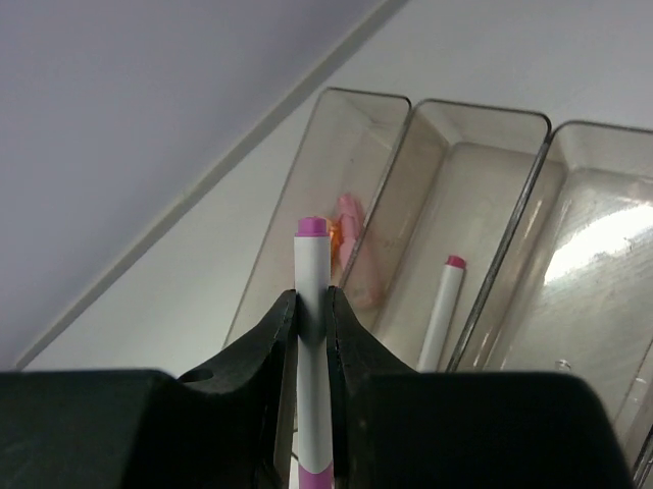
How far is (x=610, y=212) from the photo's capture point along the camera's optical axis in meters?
0.222

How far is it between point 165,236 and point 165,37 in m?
0.244

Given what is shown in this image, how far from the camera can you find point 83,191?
17.10 inches

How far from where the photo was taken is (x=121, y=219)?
0.491 m

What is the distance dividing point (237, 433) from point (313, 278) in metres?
0.095

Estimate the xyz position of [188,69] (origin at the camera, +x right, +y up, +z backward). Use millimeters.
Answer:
(-124, 158, -355)

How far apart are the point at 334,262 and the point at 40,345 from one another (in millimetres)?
621

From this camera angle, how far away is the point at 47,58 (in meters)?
0.313

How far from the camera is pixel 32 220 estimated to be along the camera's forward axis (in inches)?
17.66

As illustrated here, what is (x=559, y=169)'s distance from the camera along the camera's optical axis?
0.237 m

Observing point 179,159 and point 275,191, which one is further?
point 179,159

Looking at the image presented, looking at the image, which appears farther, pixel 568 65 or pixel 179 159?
pixel 179 159

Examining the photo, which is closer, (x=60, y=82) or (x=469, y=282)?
(x=469, y=282)

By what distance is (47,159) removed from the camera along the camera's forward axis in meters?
0.388

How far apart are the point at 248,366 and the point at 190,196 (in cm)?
44.3

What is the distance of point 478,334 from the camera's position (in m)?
0.248

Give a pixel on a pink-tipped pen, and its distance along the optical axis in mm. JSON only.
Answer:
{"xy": [312, 255], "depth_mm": 147}

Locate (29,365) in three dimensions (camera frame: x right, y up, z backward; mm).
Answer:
(-507, -200, -675)
